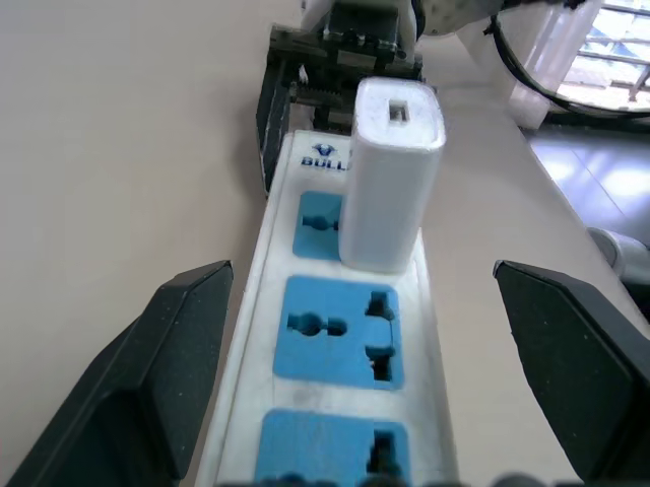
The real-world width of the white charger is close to 2.2cm.
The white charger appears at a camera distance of 9.9cm.
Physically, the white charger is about 5.7cm in length.
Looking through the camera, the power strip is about 10.1cm away.
